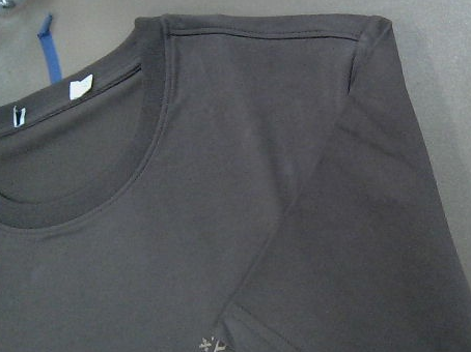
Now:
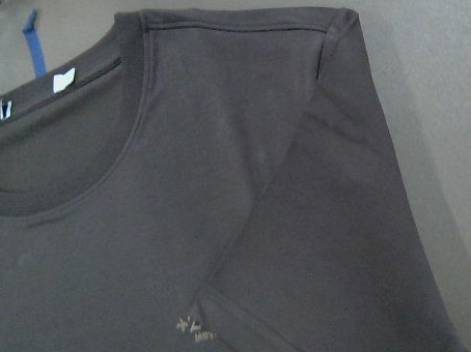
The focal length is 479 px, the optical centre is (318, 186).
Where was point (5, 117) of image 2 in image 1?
[19, 124]
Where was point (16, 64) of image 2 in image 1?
[30, 70]
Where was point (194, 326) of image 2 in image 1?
[218, 347]
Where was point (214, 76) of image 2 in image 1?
[239, 85]
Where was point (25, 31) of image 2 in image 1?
[40, 35]
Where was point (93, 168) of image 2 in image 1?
[111, 179]
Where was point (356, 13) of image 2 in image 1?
[389, 22]
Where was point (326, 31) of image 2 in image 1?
[357, 40]
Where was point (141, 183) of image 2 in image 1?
[162, 196]
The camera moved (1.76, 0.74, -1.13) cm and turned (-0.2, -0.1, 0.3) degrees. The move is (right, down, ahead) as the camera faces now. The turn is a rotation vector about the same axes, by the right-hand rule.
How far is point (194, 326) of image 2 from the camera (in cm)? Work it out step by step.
Match in image 1: (218, 347)
Lens distortion: small
With the camera's turn undone = (218, 347) rotated by (0.2, 0.1, -0.3) degrees = (220, 346)
Disparity in x = 220 - 194 = 26 px
Pixels from centre = 220 - 318 = -98 px
Depth = (focal length * move right - pixels from centre * move ahead) / disparity = (479 * 1.76 - (-98) * (-1.13)) / 26 = (843.04 - 110.74) / 26 = 732.3 / 26 = 28.2 cm
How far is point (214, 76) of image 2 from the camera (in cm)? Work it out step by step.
Match in image 1: (239, 85)
Lens distortion: small
With the camera's turn undone = (239, 85) rotated by (0.2, 0.1, -0.3) degrees = (239, 84)
Disparity in x = 239 - 214 = 25 px
Pixels from centre = 239 - 318 = -79 px
Depth = (focal length * move right - pixels from centre * move ahead) / disparity = (479 * 1.76 - (-79) * (-1.13)) / 25 = (843.04 - 89.27) / 25 = 753.77 / 25 = 30.2 cm
